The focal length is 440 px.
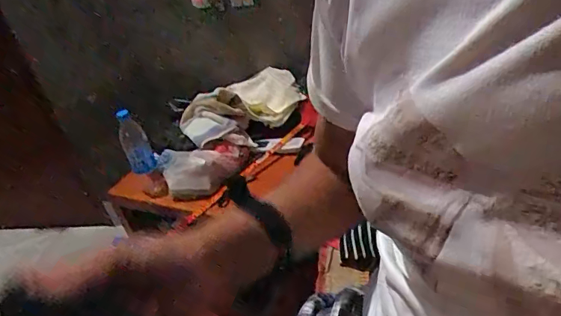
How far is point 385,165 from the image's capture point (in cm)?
22.7

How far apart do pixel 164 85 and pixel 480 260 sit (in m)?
1.167

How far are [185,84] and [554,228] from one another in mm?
1221

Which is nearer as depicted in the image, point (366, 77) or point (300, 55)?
point (366, 77)

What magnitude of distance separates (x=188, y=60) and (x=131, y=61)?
0.171 metres

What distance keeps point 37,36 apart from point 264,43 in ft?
2.047

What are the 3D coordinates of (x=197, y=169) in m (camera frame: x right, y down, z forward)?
(-0.202, 0.028, 1.078)

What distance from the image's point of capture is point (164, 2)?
132.3cm

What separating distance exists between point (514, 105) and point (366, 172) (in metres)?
0.095

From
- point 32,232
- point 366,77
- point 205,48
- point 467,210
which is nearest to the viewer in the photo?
point 467,210

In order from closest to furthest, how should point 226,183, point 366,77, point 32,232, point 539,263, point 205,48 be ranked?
1. point 539,263
2. point 366,77
3. point 226,183
4. point 205,48
5. point 32,232

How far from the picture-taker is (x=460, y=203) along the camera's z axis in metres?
0.196

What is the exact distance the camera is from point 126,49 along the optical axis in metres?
1.194

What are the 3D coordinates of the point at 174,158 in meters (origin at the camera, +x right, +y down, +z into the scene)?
(-0.272, 0.001, 1.135)

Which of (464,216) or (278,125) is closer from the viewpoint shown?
(464,216)

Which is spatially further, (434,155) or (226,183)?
(226,183)

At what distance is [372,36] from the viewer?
24.5 cm

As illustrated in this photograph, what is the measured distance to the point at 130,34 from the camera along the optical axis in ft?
4.023

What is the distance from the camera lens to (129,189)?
44.42 inches

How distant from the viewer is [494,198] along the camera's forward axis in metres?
0.182

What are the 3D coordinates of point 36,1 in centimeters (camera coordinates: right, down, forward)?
(-55.0, -35.2, 99.6)

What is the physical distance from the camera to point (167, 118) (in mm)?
1238

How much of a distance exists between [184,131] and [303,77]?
14.71 inches
